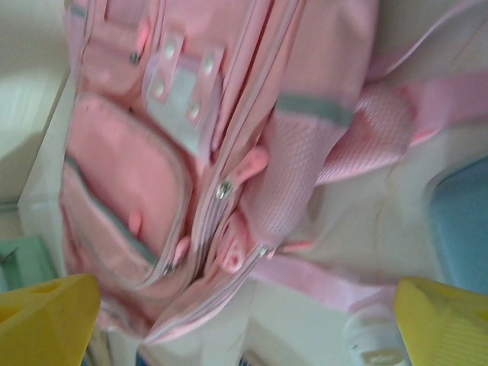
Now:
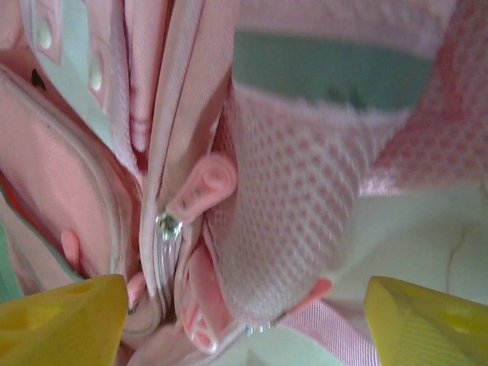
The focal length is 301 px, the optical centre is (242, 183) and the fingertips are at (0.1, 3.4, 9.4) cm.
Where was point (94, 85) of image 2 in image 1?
[193, 114]
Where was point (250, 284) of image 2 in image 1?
[273, 210]
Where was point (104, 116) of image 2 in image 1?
[196, 130]
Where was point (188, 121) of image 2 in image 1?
[247, 131]
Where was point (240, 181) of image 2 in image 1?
[271, 157]
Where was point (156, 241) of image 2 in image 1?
[212, 203]
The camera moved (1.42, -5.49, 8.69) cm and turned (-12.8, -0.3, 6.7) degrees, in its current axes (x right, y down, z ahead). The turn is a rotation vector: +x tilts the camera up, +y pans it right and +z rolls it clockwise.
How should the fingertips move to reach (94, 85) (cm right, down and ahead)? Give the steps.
Same point in image 1: (193, 114)
Lens distortion: small
Corrected for the turn = (193, 114) rotated by (12.8, 0.3, -6.7) degrees = (178, 45)
Parallax in x = 178 - 94 = 84 px
Pixels from centre = 178 - 242 = -64 px
Depth = (focal length × move right - pixels from centre × move ahead) / parallax = (301 × 1.42 - (-64) × 8.69) / 84 = (427.42 - (-556.16)) / 84 = 983.58 / 84 = 11.7 cm
Right of the camera = (x - centre x) × depth / focal length = (94 - 242) × 11.7 / 301 = -5.8 cm
Down from the camera = (y - centre y) × depth / focal length = (85 - 183) × 11.7 / 301 = -3.8 cm
From the fingertips = (right, down, depth) - fingertips = (-5.8, -3.8, 11.7) - (0.1, 3.4, 9.4) = (-5.9, -7.2, 2.3) cm
Between the fingers? no
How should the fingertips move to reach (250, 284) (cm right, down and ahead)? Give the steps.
Same point in image 1: (273, 210)
Lens distortion: small
Corrected for the turn = (273, 210) rotated by (12.8, 0.3, -6.7) degrees = (274, 139)
Parallax in y = 139 - 284 = -145 px
Pixels from centre = 139 - 183 = -44 px
Depth = (focal length × move down - pixels from centre × move ahead) / parallax = (301 × (-5.49) - (-44) × 8.69) / (-145) = (-1652.49 - (-382.36)) / (-145) = -1270.13 / (-145) = 8.8 cm
Right of the camera = (x - centre x) × depth / focal length = (250 - 242) × 8.8 / 301 = 0.2 cm
Down from the camera = (y - centre y) × depth / focal length = (284 - 183) × 8.8 / 301 = 3.0 cm
From the fingertips = (right, down, depth) - fingertips = (0.2, 3.0, 8.8) - (0.1, 3.4, 9.4) = (0.1, -0.4, -0.6) cm
Between the fingers? yes
